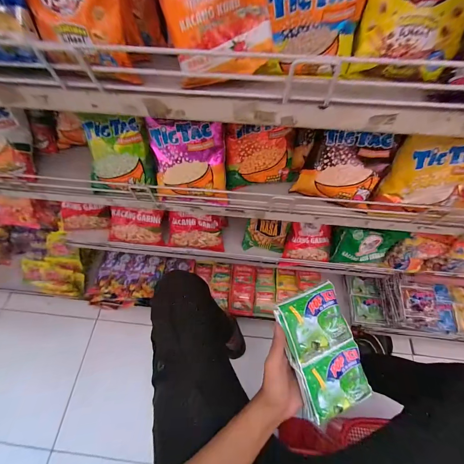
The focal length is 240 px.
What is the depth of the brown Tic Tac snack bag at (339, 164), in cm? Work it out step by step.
Edge pixels: (289, 191), (402, 138)
Physical span ≈ 19.6 cm
Apparent span = √((402 - 289)² + (191 - 138)²) = 125 px
Depth = focal length · physical span / apparent span = 240 · 19.6 / 125 = 37.6 cm
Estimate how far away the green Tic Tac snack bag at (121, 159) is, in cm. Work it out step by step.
Edge pixels: (116, 115), (116, 192)
Physical span ≈ 12.5 cm
Apparent span = 192 - 115 = 77 px
Depth = focal length · physical span / apparent span = 240 · 12.5 / 77 = 39.0 cm
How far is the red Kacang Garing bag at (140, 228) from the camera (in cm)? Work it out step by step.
Edge pixels: (110, 224), (161, 227)
Physical span ≈ 13.1 cm
Apparent span = √((161 - 110)² + (227 - 224)²) = 51 px
Depth = focal length · physical span / apparent span = 240 · 13.1 / 51 = 61.6 cm
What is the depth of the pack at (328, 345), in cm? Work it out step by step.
Edge pixels: (302, 292), (340, 413)
Physical span ≈ 17.8 cm
Apparent span = √((340 - 302)² + (413 - 292)²) = 127 px
Depth = focal length · physical span / apparent span = 240 · 17.8 / 127 = 33.6 cm
